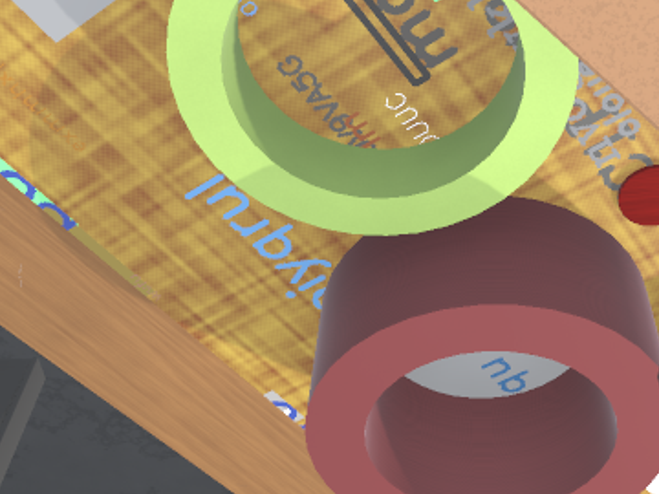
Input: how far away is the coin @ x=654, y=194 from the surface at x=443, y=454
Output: 115 millimeters
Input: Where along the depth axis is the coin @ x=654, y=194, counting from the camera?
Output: 273 millimeters
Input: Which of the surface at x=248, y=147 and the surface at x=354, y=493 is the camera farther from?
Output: the surface at x=354, y=493
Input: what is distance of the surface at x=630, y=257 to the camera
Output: 290 millimeters
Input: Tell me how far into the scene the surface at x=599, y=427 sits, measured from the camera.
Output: 295 millimeters
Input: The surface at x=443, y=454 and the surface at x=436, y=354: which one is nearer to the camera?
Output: the surface at x=436, y=354
